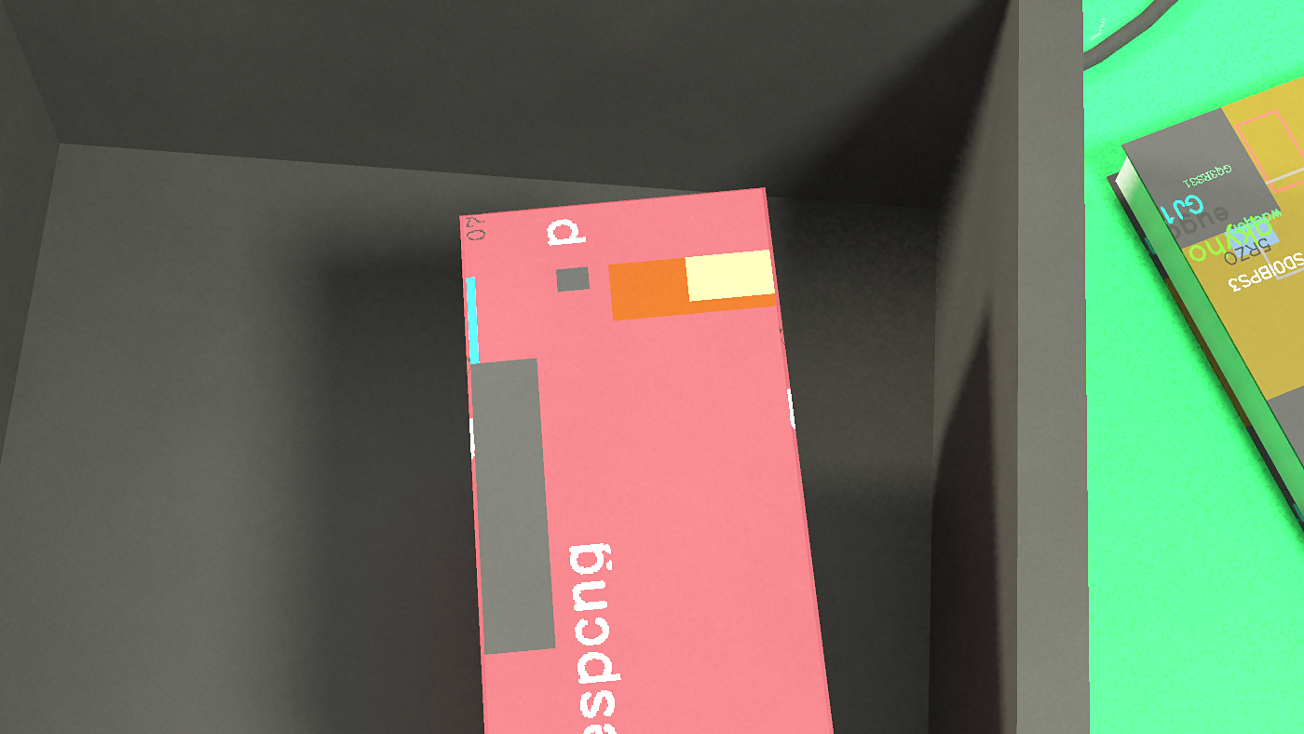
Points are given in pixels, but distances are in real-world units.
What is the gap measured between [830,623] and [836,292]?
0.294 ft

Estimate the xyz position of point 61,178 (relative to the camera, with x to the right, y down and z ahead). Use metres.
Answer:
(-0.154, -0.049, 0.609)

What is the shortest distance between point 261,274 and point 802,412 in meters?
0.144

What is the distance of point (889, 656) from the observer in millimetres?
568

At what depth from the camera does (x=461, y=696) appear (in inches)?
22.03

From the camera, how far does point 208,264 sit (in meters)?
0.601

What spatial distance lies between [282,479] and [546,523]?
14.2cm

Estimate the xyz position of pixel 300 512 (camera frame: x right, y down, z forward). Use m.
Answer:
(-0.087, 0.036, 0.576)

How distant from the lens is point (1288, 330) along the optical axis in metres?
0.588

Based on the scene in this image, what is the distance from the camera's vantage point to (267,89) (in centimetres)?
58.0

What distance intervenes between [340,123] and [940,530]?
183mm

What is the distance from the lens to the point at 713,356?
47.2 cm

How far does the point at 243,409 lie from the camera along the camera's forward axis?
586 millimetres

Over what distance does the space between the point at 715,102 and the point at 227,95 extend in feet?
0.402

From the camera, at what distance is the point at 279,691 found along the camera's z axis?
558mm

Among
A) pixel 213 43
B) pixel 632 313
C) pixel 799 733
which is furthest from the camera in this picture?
pixel 213 43

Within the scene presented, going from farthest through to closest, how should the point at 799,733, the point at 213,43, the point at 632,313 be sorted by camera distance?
1. the point at 213,43
2. the point at 632,313
3. the point at 799,733

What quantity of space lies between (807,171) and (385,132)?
109 mm

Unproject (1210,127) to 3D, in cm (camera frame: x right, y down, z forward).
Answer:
(14.6, -6.3, 61.0)

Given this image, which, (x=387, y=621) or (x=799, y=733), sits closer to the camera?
(x=799, y=733)

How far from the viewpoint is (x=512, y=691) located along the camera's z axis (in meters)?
0.439

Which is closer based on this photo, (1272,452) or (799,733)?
(799,733)
